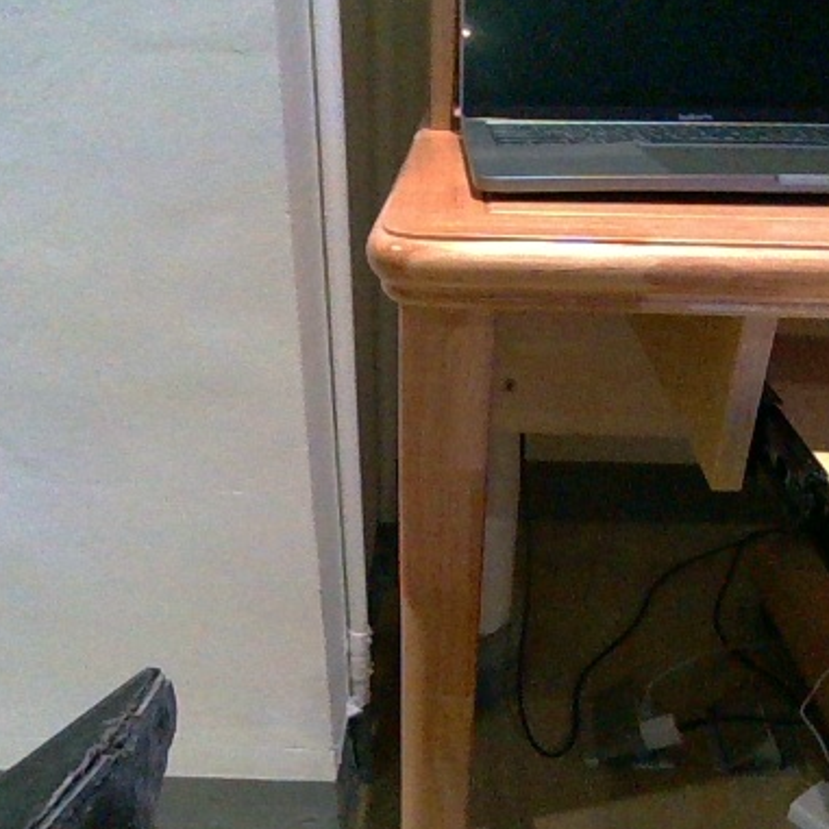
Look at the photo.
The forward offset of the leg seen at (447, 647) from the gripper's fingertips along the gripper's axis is 26.7 cm.
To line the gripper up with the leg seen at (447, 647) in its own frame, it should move 0.5 cm to the left and 19.9 cm down.
